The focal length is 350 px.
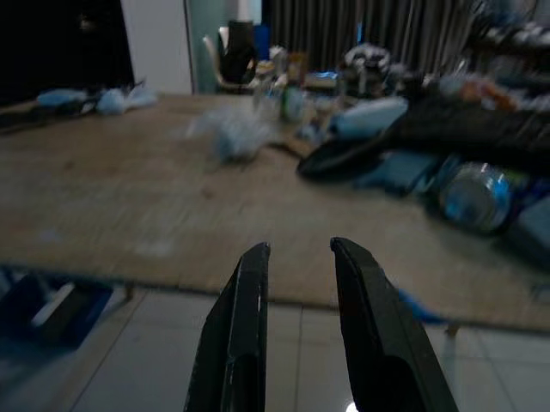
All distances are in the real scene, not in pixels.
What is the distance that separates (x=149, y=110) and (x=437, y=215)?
1.983ft

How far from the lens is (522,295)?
224mm

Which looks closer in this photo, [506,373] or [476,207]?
[476,207]

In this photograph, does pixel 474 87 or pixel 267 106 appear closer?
pixel 474 87

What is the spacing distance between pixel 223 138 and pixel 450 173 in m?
0.263

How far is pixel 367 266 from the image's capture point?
8.8 cm

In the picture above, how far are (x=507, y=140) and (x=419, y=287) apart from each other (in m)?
0.193

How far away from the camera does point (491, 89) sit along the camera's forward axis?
48.3 centimetres

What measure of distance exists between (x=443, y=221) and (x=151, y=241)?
0.800 ft

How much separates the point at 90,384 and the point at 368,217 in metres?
0.987

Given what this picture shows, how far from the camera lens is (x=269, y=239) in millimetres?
281

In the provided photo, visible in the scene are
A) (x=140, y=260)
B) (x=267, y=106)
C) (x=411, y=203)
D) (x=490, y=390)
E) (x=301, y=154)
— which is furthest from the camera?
(x=490, y=390)

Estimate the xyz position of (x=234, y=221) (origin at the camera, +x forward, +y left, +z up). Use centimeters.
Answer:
(30.4, 3.5, -1.8)

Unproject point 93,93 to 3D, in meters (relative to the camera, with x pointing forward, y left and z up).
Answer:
(0.722, 0.373, 0.222)

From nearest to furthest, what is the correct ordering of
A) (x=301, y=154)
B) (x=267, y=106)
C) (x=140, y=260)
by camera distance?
(x=140, y=260)
(x=301, y=154)
(x=267, y=106)

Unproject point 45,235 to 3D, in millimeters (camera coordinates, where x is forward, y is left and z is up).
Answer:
(283, 185, -28)

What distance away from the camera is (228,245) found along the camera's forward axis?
0.889 feet

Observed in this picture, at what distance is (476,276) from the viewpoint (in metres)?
0.240

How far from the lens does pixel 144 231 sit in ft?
0.945

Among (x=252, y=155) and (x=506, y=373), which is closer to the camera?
(x=252, y=155)

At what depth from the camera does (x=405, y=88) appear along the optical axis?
22.57 inches

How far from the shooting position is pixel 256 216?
312 mm
